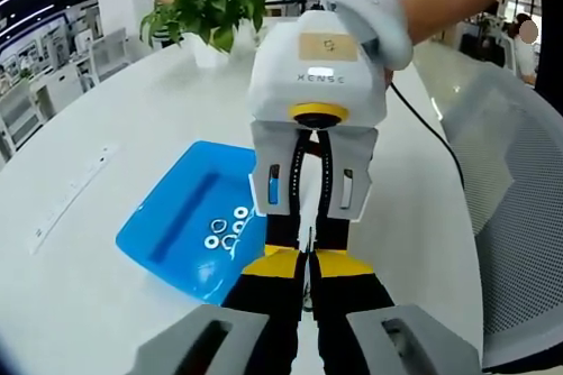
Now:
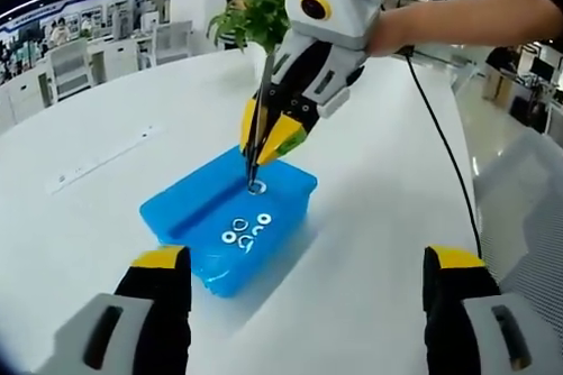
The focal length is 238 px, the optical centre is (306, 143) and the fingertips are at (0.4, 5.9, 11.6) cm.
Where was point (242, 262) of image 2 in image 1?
[231, 265]
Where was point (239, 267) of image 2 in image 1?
[230, 272]
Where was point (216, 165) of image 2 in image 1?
[179, 169]
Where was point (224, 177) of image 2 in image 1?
[189, 180]
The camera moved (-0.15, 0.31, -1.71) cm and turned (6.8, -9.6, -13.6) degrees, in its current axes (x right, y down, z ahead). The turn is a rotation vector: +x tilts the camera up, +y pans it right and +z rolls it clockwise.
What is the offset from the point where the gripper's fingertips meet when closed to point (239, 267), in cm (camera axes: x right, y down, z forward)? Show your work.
In image 1: (230, 272)
Lens distortion: too large to triangulate
Depth by eye: about 17.7 cm
Right of the camera: about -5.6 cm
Down from the camera: about 10.6 cm
From the fingertips = (right, down, depth) - fingertips = (-5.6, 10.6, 17.7) - (0.4, 5.9, 11.6) = (-6.0, 4.7, 6.1) cm
Between the fingers? no
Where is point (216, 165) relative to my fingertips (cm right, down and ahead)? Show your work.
In image 1: (179, 169)
Lens distortion: too large to triangulate
Depth by eye: about 28.1 cm
Right of the camera: about -11.2 cm
Down from the camera: about 2.8 cm
From the fingertips = (right, down, depth) - fingertips = (-11.2, 2.8, 28.1) - (0.4, 5.9, 11.6) = (-11.6, -3.1, 16.5) cm
Between the fingers? no
